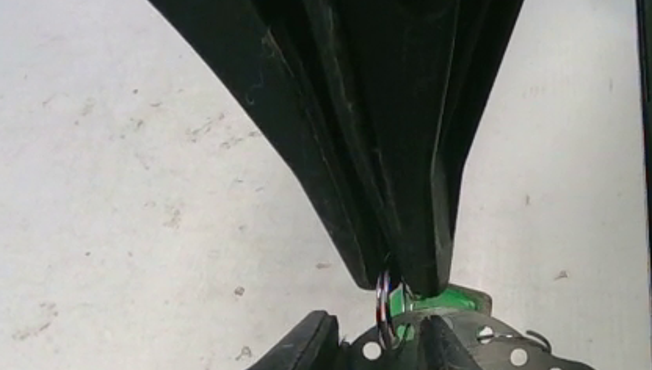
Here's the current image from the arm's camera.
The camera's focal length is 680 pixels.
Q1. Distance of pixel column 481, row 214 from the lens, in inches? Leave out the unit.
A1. 13.1

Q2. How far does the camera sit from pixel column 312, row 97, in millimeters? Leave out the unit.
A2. 114

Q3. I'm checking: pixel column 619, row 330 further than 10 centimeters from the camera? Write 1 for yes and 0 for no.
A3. 1

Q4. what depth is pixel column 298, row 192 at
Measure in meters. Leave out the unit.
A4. 0.382

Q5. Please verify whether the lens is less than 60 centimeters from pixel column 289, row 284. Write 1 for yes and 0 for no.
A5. 1

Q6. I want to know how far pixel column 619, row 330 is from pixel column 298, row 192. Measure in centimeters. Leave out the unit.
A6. 18.7

